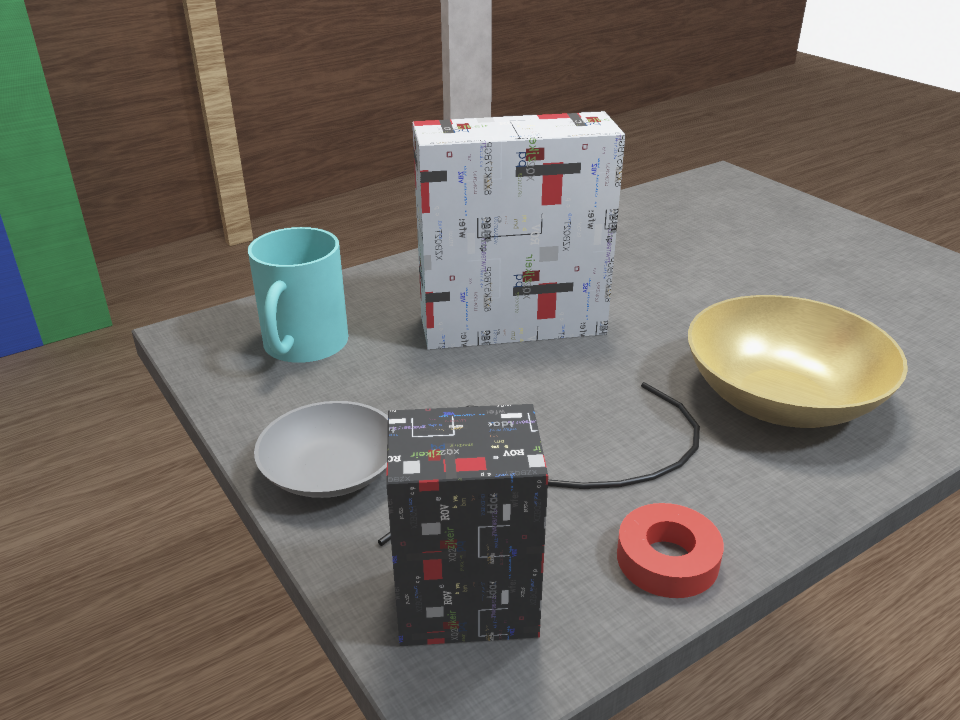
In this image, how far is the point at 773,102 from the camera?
453.4 cm

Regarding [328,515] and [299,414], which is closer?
[328,515]

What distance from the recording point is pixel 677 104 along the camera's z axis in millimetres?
4509

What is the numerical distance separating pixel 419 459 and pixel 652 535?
0.202 metres

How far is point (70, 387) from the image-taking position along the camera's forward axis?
2.381m

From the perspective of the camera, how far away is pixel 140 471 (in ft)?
6.844

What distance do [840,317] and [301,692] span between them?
122.1cm

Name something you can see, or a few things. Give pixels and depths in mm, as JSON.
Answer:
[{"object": "box", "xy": [466, 522], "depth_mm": 467}, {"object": "bowl", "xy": [324, 448], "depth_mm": 669}]

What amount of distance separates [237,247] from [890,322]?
262.9 centimetres

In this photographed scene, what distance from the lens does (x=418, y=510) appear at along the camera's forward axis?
45.9 cm

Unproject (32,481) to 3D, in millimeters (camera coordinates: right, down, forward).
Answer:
(-1061, 288, 2057)

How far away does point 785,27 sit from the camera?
4964mm

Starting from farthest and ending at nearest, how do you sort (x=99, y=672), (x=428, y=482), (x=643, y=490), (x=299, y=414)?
(x=99, y=672) > (x=299, y=414) > (x=643, y=490) > (x=428, y=482)

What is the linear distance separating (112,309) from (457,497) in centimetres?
256.6

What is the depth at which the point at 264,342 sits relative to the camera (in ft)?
2.581

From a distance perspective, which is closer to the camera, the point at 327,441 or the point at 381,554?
the point at 381,554

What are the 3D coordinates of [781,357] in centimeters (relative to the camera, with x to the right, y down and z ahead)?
(26.7, -0.2, 76.7)

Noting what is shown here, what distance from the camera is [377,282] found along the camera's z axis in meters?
0.903
